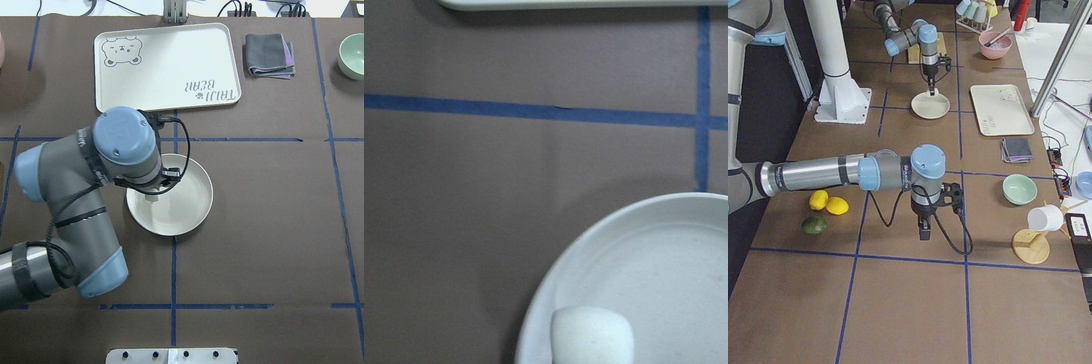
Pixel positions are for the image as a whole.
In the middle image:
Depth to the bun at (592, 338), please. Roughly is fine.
0.14 metres

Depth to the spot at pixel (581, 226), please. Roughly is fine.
0.23 metres

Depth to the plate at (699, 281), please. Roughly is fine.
0.23 metres

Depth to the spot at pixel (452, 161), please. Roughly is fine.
0.24 metres

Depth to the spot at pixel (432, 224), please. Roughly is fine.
0.23 metres

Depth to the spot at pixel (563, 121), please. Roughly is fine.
0.24 metres

